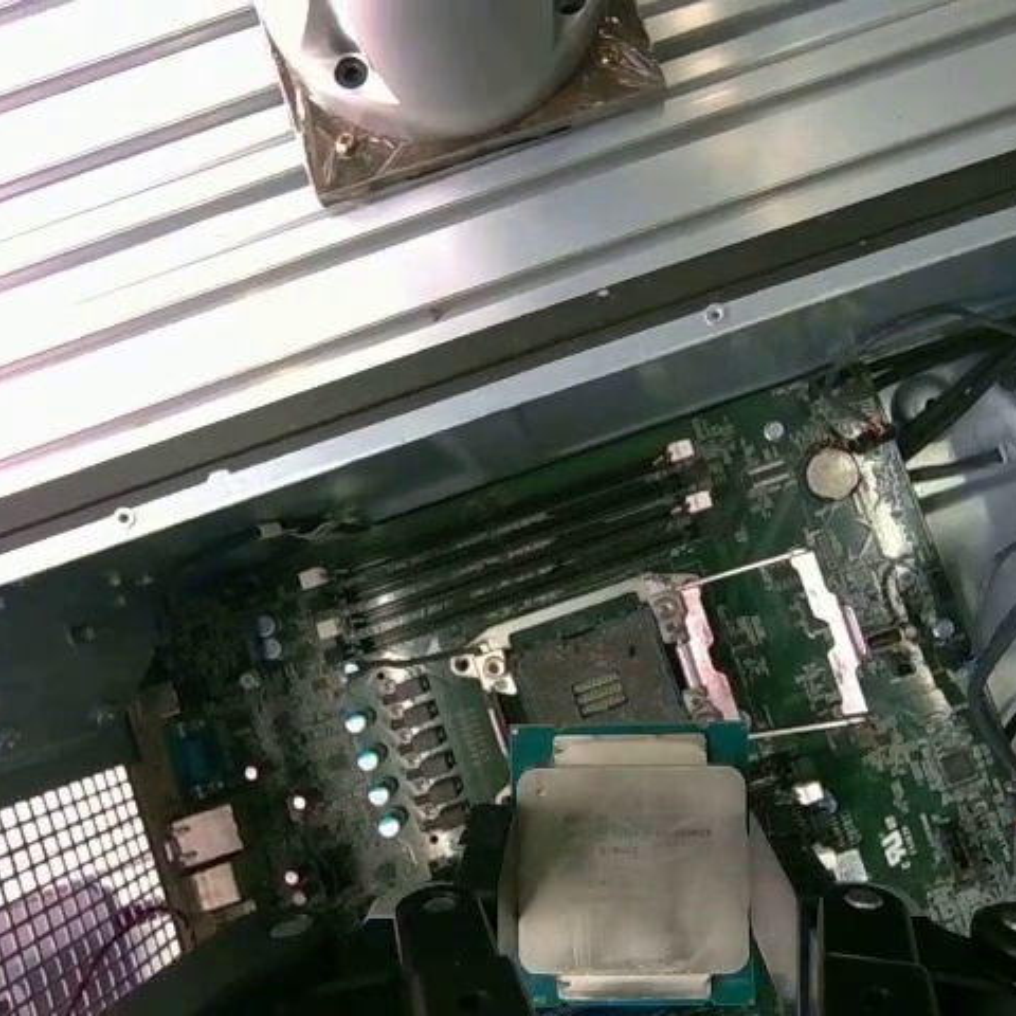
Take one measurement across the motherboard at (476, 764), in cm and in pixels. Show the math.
Physical span ≈ 30.3 cm
Edges: (173, 847), (963, 633)
Span in the image = √((963 - 173)² + (847 - 633)²) = 818 px
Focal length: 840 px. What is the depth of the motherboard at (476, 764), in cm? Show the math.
Distance = focal length × physical span / span in the image = 840 × 30.3 / 818 = 31.1 cm
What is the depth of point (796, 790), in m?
0.30
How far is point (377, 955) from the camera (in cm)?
10.6
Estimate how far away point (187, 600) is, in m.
0.33
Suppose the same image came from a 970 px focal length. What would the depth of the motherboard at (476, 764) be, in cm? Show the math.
Distance = focal length × physical span / span in the image = 970 × 30.3 / 818 = 35.9 cm
